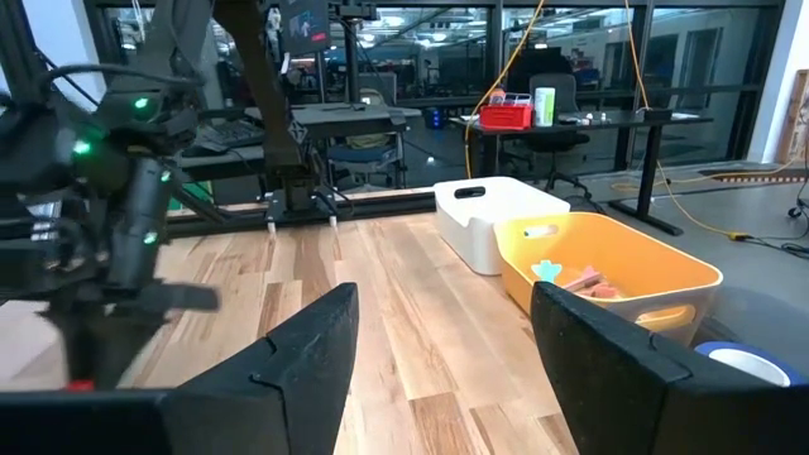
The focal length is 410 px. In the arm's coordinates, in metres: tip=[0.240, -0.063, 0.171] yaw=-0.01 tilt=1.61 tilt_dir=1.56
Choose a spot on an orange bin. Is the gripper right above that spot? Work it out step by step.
Orange bin: pixel (673, 309)
Where the gripper would land: below the image
Error right in the image ≈ 0.197 m
Error up in the image ≈ 0.196 m
Image right, in the arm's axes = (cos(yaw), sin(yaw)) = (cos(-0.01), sin(-0.01)) = (1.000, -0.010)
Image up, in the arm's axes = (-sin(yaw), cos(yaw)) = (0.010, 1.000)
Move = error right · image right + error up · image up = 0.197 · (1.000, -0.010) + 0.196 · (0.010, 1.000) = (0.199, 0.194) m
Goal = tip + move = (0.240, -0.063) + (0.199, 0.194) = (0.439, 0.131) m
Length of the move = √(0.199² + 0.194²) = 0.278 m
Lined up (within 0.02 m)? 0.278 ≥ 0.02, so no
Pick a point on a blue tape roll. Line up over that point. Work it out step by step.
Blue tape roll: pixel (735, 346)
Where the gripper would land: below the image
Error right in the image ≈ 0.217 m
Error up in the image ≈ 0.154 m
Image right, in the arm's axes = (cos(yaw), sin(yaw)) = (cos(-0.01), sin(-0.01)) = (1.000, -0.010)
Image up, in the arm's axes = (-sin(yaw), cos(yaw)) = (0.010, 1.000)
Move = error right · image right + error up · image up = 0.217 · (1.000, -0.010) + 0.154 · (0.010, 1.000) = (0.219, 0.152) m
Goal = tip + move = (0.240, -0.063) + (0.219, 0.152) = (0.459, 0.089) m
Length of the move = √(0.219² + 0.152²) = 0.267 m
Lined up to begin with (within 0.02 m)? 0.267 ≥ 0.02, so no
